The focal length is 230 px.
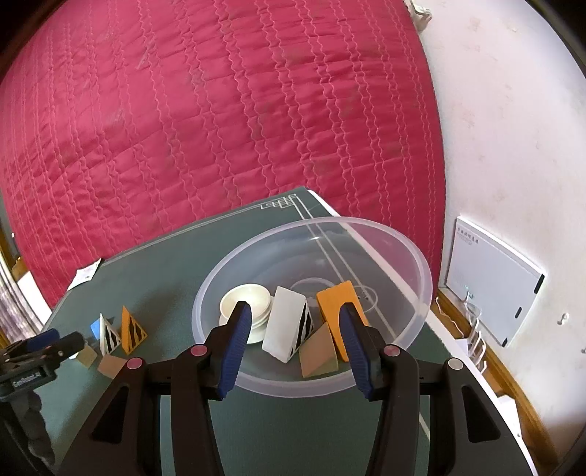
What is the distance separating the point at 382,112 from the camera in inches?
19.79

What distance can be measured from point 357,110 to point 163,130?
490 millimetres

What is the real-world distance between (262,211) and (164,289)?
10.20 inches

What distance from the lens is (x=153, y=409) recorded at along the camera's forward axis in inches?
2.01

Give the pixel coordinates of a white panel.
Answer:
(491, 286)

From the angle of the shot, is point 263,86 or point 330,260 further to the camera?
point 263,86

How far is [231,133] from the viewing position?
470 millimetres

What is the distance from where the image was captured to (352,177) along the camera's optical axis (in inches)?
22.51

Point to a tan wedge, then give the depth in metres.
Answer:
(318, 353), 0.150 metres

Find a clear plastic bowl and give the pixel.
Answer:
(414, 256)

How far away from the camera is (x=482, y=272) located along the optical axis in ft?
1.898

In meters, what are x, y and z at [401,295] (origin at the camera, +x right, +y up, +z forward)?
(0.102, -0.045, 0.194)

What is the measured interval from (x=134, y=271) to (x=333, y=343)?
0.436 metres

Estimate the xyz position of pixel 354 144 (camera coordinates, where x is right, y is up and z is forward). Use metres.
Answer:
(0.159, 0.271, 0.535)

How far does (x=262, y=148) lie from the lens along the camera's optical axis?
0.504 meters

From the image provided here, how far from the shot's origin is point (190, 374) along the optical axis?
0.199 ft

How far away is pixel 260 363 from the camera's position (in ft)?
0.563

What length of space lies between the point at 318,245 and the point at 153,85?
55.1 cm

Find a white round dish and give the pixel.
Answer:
[247, 298]

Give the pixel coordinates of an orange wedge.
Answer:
(339, 298)

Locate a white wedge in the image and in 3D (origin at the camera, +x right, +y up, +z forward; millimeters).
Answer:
(284,326), at (-8, -63, 174)

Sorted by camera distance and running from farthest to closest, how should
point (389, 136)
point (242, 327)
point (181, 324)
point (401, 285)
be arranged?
1. point (389, 136)
2. point (181, 324)
3. point (401, 285)
4. point (242, 327)

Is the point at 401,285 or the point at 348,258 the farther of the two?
the point at 348,258
